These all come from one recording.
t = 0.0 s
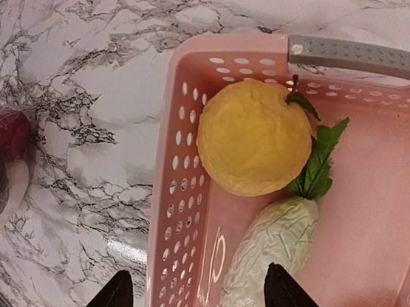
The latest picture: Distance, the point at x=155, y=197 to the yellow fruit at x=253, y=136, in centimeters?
6.3 centimetres.
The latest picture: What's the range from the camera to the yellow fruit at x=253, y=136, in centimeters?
13.1 centimetres.
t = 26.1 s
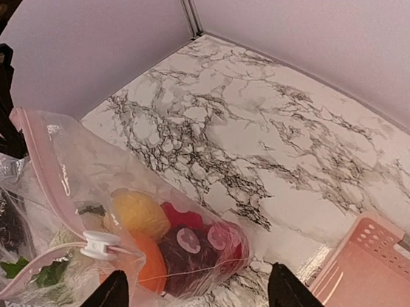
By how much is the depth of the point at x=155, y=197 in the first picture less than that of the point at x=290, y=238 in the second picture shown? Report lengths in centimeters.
20.6 centimetres.
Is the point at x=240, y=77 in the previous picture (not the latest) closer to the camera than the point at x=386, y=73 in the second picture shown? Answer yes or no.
Yes.
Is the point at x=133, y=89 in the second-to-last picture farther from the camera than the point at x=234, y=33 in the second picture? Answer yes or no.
No.
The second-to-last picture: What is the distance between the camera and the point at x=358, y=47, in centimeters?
10.4 centimetres.
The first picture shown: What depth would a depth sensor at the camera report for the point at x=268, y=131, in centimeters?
13.0 centimetres.
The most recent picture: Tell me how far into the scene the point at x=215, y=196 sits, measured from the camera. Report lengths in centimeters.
41.6 centimetres.
